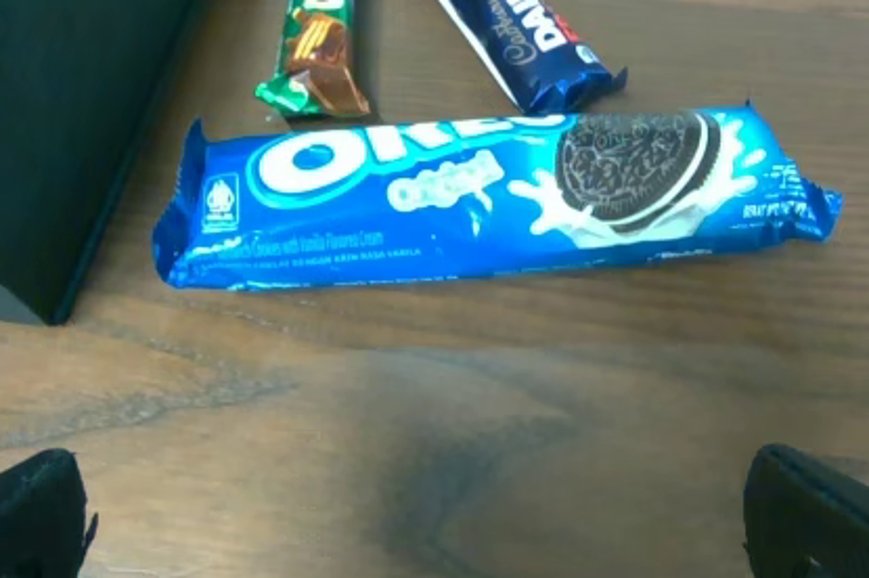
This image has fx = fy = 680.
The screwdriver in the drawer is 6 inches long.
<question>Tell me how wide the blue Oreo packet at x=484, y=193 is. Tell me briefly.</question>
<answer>About 0.044 m across.</answer>
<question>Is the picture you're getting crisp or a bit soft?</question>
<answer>A bit soft and blurry.</answer>
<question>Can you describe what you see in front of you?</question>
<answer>I see a wooden surface with a blue packet of Oreo cookies lying across it. Behind it are the ends of a green and brown wrapper and a dark blue Cadbury wrapper, and a large dark object stands on the left. The dark tips of my gripper show at the bottom corners.</answer>
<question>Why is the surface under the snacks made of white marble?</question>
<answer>It isn't white marble; the surface looks like brown wood with a visible grain.</answer>
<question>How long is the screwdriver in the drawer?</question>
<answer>The screwdriver in the drawer is 6 inches long.</answer>
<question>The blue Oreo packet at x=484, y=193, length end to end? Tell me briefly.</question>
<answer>That's around 0.180 m.</answer>
